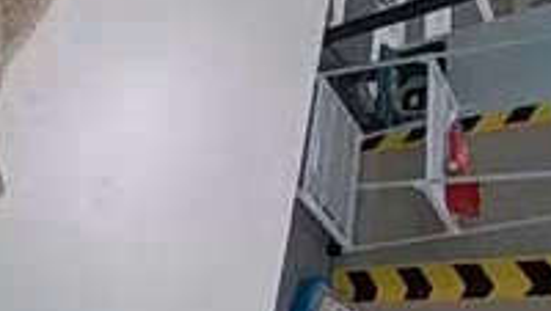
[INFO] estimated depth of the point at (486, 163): 2.243 m
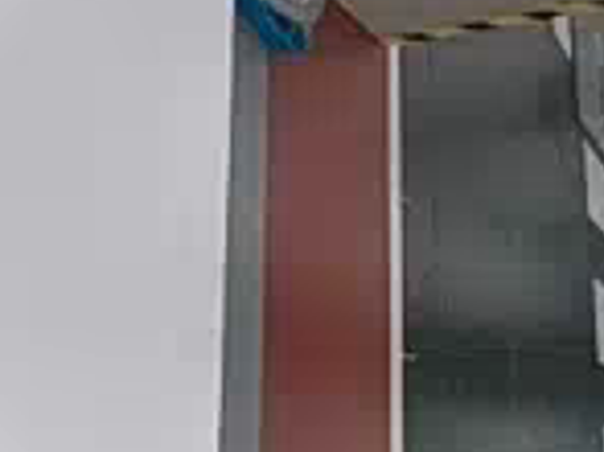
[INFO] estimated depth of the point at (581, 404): 5.566 m
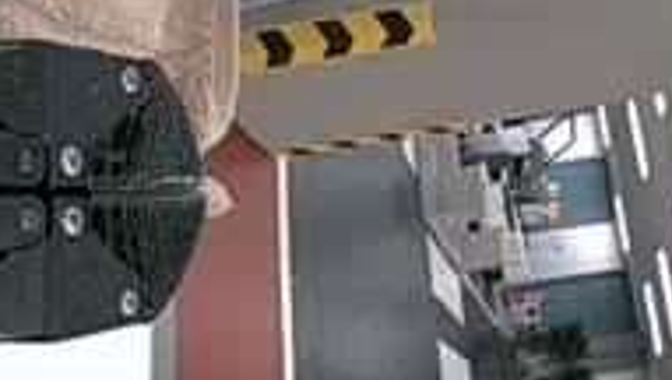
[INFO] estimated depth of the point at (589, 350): 13.217 m
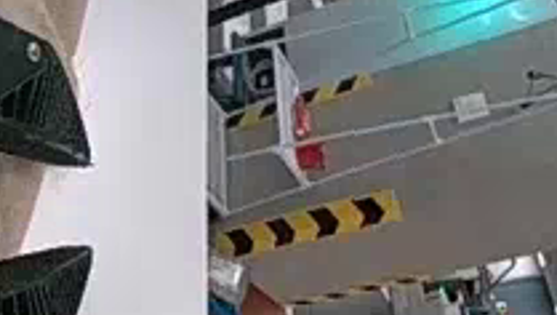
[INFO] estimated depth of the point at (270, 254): 2.532 m
